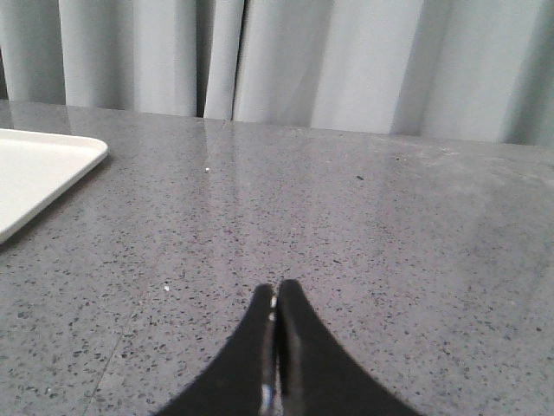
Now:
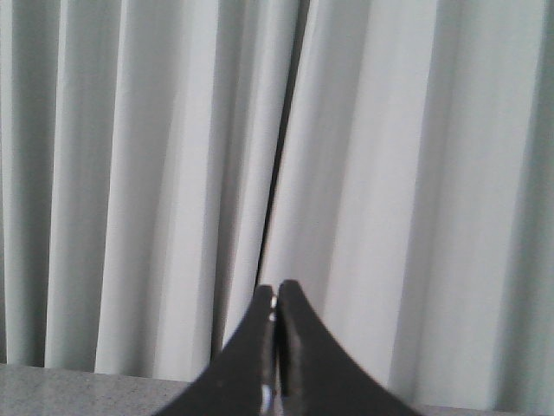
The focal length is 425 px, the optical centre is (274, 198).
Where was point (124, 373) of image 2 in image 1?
[100, 108]
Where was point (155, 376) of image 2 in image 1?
[137, 115]
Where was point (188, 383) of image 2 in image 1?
[173, 116]
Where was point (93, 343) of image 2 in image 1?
[61, 80]
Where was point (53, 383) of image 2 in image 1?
[18, 108]
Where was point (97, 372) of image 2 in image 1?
[69, 104]
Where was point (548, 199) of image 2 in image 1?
out of view
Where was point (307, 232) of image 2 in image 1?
out of view
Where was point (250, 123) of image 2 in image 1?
out of view
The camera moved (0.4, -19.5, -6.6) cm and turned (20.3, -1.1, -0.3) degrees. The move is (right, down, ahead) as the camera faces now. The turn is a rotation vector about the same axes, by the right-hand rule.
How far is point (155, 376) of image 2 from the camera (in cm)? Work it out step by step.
Match in image 1: (137, 115)
Lens distortion: small
Corrected for the turn = (137, 115) rotated by (-20.3, 1.1, 0.3) degrees = (147, 267)
Parallax in y = 267 - 376 = -109 px
Pixels from centre = 267 - 198 = 69 px
Depth = (focal length × move down - pixels from centre × move ahead) / parallax = (425 × (-19.5) - 69 × (-6.6)) / (-109) = (-8287.5 - (-455.4)) / (-109) = -7832.1 / (-109) = 71.9 cm
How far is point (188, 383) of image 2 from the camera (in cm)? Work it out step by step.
Match in image 1: (173, 116)
Lens distortion: small
Corrected for the turn = (173, 116) rotated by (-20.3, 1.1, 0.3) degrees = (182, 268)
Parallax in y = 268 - 383 = -115 px
Pixels from centre = 268 - 198 = 70 px
Depth = (focal length × move down - pixels from centre × move ahead) / parallax = (425 × (-19.5) - 70 × (-6.6)) / (-115) = (-8287.5 - (-462)) / (-115) = -7825.5 / (-115) = 68.0 cm
